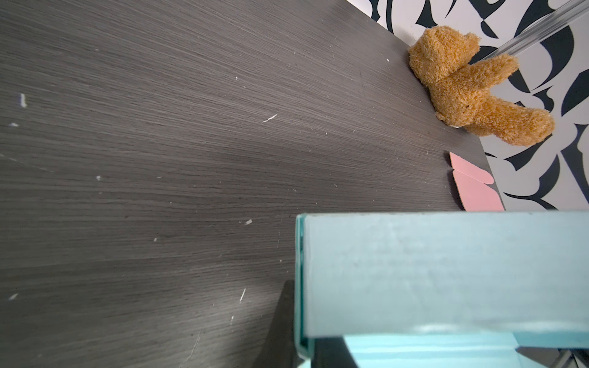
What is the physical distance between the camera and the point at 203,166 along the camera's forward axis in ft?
0.625

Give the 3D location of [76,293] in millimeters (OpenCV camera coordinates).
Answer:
(-142, 69, 129)

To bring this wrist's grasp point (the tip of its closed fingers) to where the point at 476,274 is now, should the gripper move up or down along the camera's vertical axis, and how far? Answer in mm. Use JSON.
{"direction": "up", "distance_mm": 20}

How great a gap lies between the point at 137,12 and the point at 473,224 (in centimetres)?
30.9

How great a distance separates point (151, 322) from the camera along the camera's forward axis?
0.142 meters

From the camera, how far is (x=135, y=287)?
0.471ft

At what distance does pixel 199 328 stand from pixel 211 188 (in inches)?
4.05

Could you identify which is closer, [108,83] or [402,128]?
[108,83]

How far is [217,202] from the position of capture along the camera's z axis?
18.7 cm

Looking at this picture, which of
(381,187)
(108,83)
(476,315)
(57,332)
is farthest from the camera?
(381,187)

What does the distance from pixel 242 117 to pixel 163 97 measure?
73 millimetres

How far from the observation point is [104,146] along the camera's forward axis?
15.8 cm

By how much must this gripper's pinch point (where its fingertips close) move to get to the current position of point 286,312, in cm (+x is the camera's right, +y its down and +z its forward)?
(-0.5, -0.6, -2.2)

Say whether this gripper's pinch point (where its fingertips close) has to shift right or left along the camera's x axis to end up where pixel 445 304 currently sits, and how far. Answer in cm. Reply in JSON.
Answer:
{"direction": "right", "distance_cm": 4.5}

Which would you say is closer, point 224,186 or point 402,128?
point 224,186

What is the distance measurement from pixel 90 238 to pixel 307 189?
184mm

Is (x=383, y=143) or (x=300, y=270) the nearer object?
(x=300, y=270)

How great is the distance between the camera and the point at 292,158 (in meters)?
0.244

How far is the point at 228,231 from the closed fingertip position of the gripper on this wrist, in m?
0.112

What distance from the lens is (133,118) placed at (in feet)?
0.568

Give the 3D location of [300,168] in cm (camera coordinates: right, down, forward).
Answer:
(-0.1, -0.8, 24.6)

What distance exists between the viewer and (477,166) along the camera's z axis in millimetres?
521

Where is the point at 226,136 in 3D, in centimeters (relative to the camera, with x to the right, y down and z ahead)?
(-7.8, -3.7, 21.1)

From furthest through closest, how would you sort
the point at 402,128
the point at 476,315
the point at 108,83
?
1. the point at 402,128
2. the point at 108,83
3. the point at 476,315

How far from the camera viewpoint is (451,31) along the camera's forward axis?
418mm
